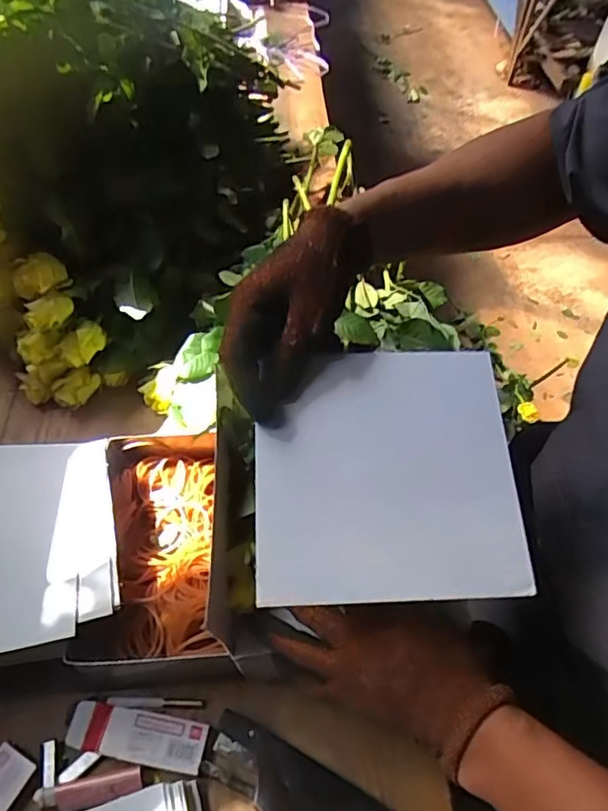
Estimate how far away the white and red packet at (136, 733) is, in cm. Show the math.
Opposite edges: (70, 721), (205, 749)
True size ≈ 11.5 cm
Size in pixels = √((205 − 70)² + (749 − 721)²) = 138 px
Focal length ≈ 560 px
Distance from the camera = focal length × true size ÷ size in pixels = 560 × 11.5 ÷ 138 = 46.7 cm
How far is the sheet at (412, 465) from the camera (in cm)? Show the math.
Opposite edges: (254, 479), (514, 479)
True size ≈ 15.9 cm
Size in pixels = 514 − 254 = 260 px
Distance from the camera = focal length × true size ÷ size in pixels = 560 × 15.9 ÷ 260 = 34.2 cm
